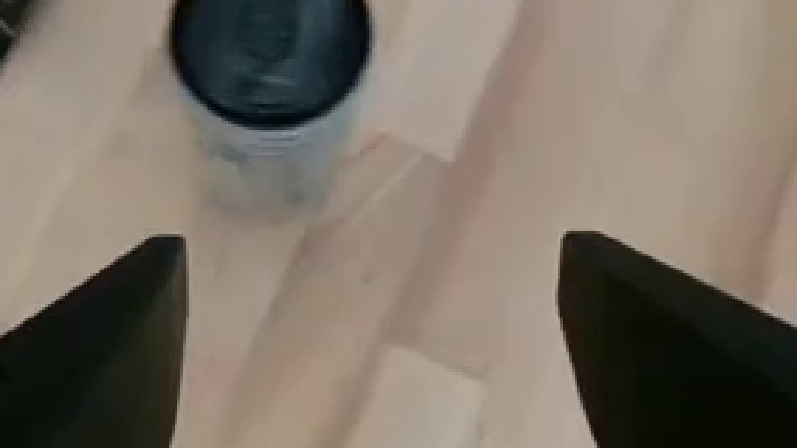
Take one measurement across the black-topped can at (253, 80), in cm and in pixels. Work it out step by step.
Actual size ~ 5.0 cm
Opposite edges: (190, 101), (372, 44)
Size in the image = sqrt((372 - 190)**2 + (101 - 44)**2) = 191 px
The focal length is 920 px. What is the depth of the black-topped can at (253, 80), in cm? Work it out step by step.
Depth = focal length * actual size / size in the image = 920 * 5.0 / 191 = 24.1 cm
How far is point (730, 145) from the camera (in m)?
0.403
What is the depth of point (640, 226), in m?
0.392
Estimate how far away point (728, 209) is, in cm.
39.6
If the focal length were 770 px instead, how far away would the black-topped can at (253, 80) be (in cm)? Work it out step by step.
Depth = focal length * actual size / size in the image = 770 * 5.0 / 191 = 20.2 cm
